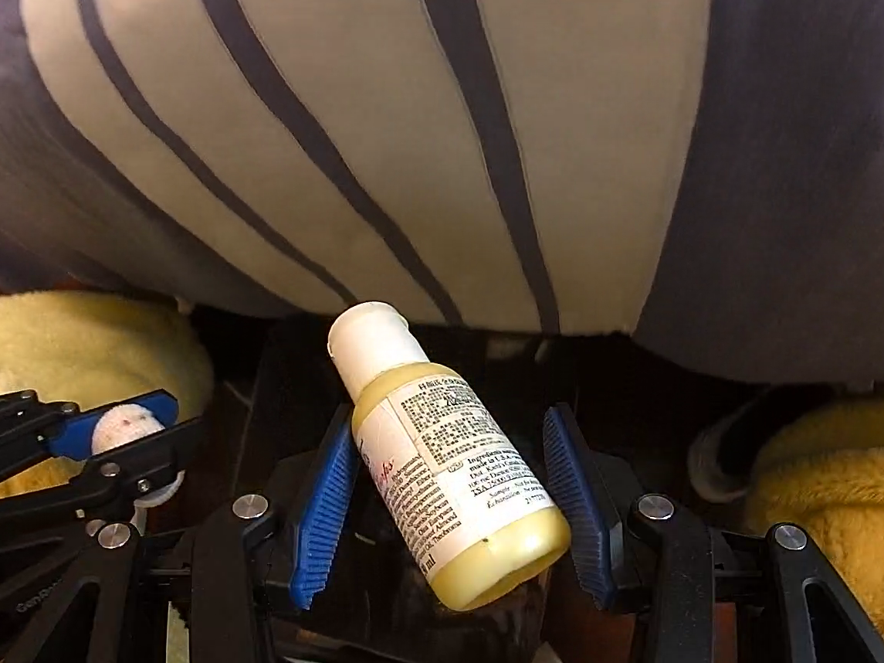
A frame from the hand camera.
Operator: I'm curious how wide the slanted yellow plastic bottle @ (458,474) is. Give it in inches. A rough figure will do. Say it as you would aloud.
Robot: One inch.
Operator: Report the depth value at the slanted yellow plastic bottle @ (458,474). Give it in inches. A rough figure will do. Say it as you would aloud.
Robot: Three inches.
